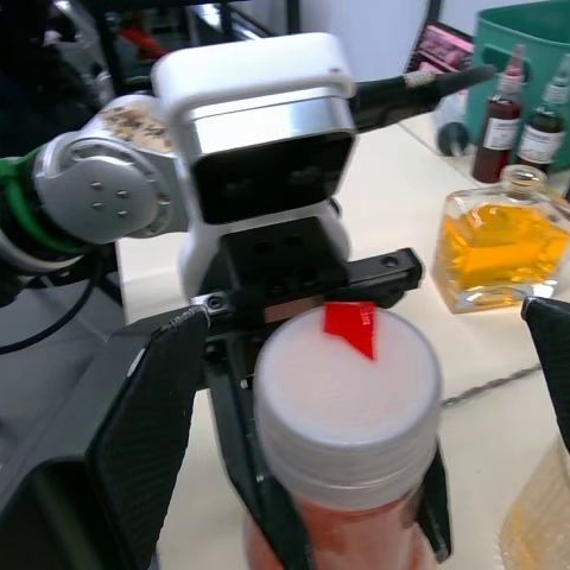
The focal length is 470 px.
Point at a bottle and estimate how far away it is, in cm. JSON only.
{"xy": [500, 130], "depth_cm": 50.0}
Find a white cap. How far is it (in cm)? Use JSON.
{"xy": [347, 422], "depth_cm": 8.2}
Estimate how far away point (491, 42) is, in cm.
50.8
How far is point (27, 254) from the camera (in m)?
0.24
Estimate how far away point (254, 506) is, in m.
0.11
